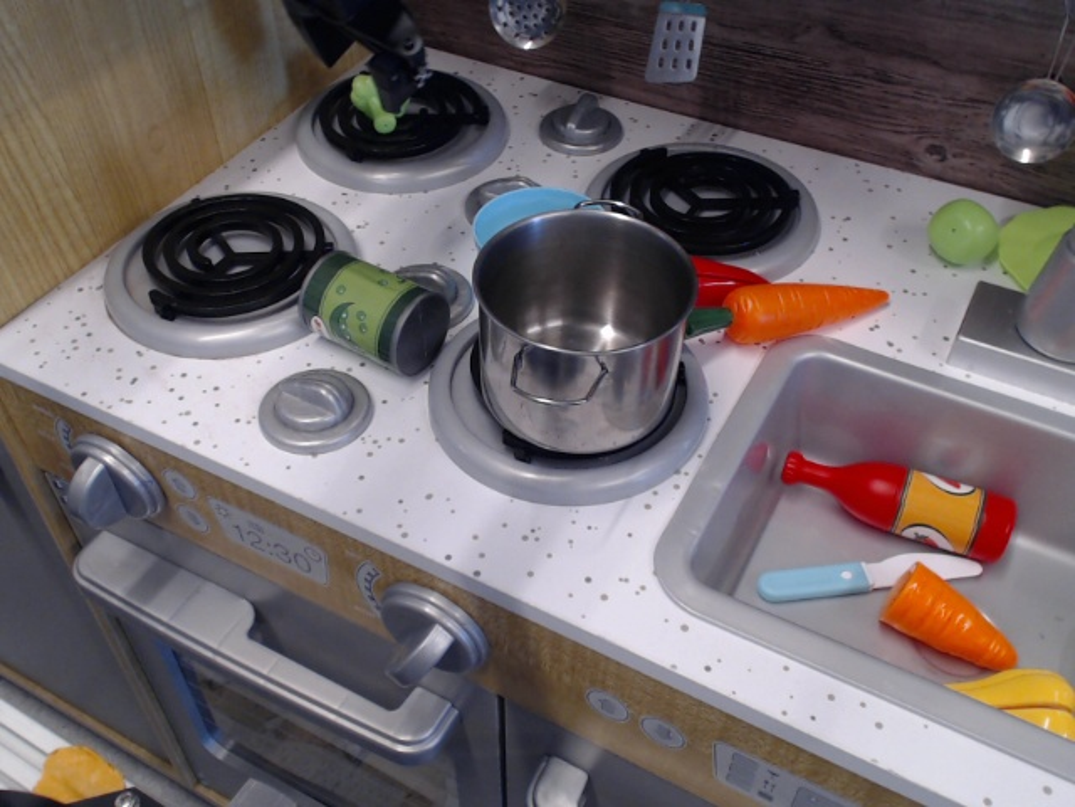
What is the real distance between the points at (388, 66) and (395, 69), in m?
0.004
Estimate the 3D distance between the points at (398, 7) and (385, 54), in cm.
2.3
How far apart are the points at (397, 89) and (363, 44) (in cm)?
2.9
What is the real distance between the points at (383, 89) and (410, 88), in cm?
2.7
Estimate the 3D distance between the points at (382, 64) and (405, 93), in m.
0.040
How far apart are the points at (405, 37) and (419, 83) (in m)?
0.025
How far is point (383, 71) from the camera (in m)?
0.507
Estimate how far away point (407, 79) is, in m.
0.518
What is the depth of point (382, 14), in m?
0.499
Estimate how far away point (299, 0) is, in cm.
52.4
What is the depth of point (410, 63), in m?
0.501
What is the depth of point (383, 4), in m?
0.500
